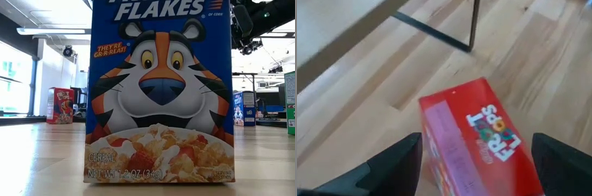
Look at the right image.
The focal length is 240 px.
Operator: What does the arm have to do, in the gripper's frame, to bring its fingertips to the red cereal box located at (x=475, y=157) (centimetres)?
Robot: 0.2 cm left, 0.5 cm down, 0.2 cm back
